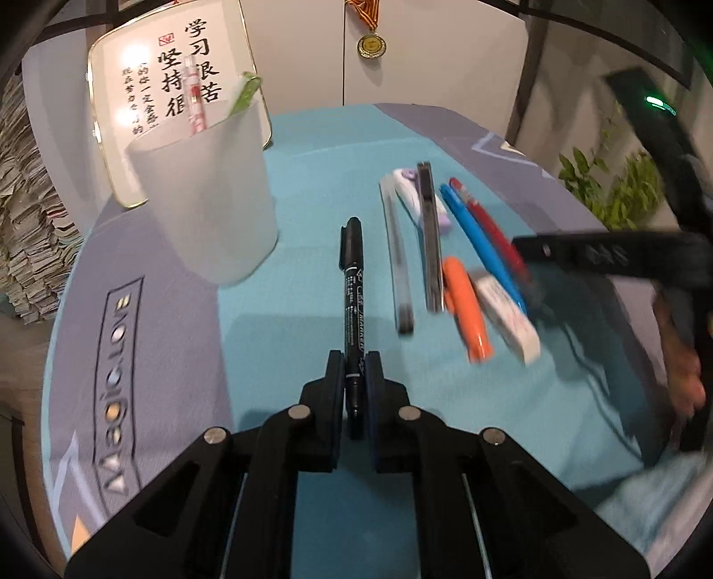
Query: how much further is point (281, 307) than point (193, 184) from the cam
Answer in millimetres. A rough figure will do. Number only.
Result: 49
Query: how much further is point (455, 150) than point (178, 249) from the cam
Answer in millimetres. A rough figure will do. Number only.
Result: 153
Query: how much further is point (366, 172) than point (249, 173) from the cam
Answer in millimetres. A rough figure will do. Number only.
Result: 115
